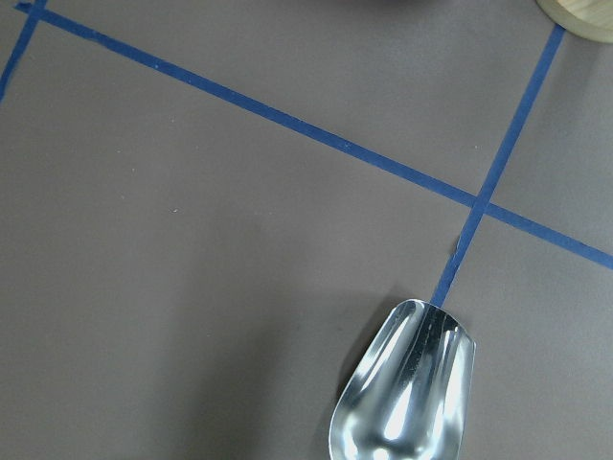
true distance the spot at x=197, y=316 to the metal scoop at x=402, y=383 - 17 cm.
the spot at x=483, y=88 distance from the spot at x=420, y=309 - 18 cm.
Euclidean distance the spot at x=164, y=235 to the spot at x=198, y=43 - 16 cm.
